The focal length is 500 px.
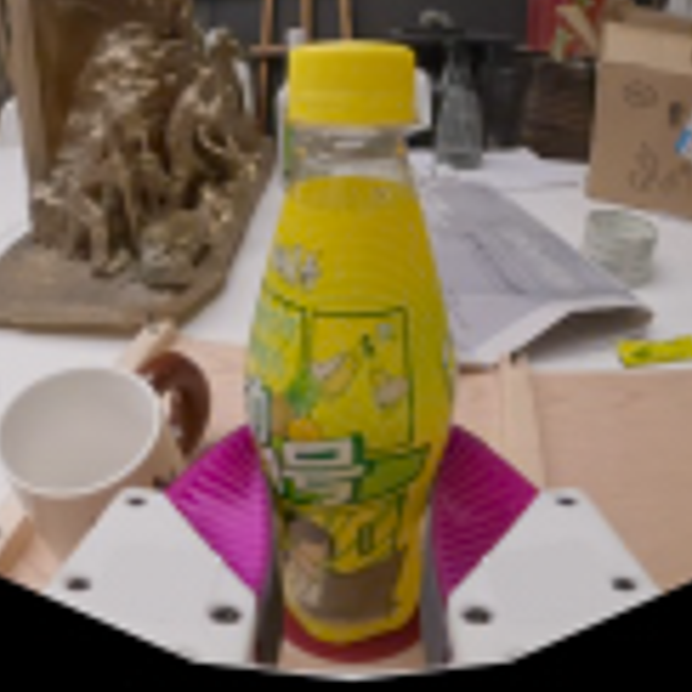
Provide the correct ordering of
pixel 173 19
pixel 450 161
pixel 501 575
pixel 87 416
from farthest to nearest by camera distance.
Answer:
pixel 450 161 > pixel 173 19 > pixel 87 416 > pixel 501 575

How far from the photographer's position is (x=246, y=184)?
0.613 m

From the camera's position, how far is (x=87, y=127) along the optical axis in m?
0.449

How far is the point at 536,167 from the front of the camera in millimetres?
788

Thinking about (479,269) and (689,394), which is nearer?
(689,394)

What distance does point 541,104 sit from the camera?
1.663 meters

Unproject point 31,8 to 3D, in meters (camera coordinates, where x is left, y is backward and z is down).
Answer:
(0.333, -0.340, -0.319)

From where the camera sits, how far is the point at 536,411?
332 millimetres

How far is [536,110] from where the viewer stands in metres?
1.688

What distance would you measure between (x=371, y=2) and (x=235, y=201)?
1.913 m

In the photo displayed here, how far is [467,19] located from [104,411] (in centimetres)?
231.2

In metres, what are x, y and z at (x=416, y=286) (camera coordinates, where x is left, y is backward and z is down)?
(-0.015, -0.106, -0.013)

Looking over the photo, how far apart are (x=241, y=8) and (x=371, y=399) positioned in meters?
2.440

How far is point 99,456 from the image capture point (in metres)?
0.240

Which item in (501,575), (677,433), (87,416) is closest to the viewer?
(501,575)

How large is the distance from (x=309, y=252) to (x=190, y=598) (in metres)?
0.073

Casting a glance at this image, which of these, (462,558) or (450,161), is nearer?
(462,558)

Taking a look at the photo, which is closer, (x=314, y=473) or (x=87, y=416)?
(x=314, y=473)

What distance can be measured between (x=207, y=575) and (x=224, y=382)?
0.283m

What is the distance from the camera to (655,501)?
0.253 m

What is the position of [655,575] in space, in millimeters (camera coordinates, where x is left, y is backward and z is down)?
(-166, -211, 141)

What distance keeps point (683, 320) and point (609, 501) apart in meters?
0.253

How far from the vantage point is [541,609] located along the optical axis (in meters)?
0.073
